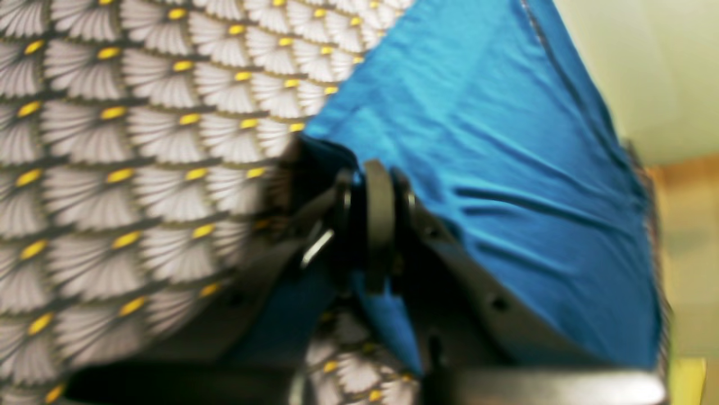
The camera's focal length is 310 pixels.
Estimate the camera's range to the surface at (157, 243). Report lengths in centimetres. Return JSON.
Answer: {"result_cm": 13.2}
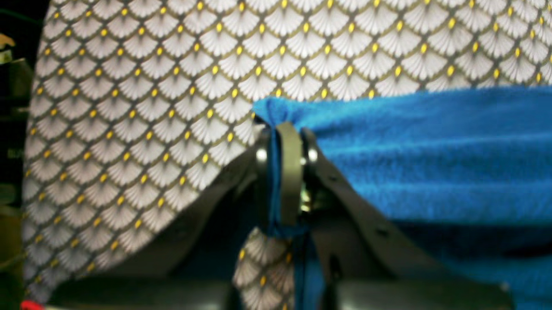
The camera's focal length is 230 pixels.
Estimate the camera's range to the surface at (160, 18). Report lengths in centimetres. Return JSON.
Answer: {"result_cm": 22.5}
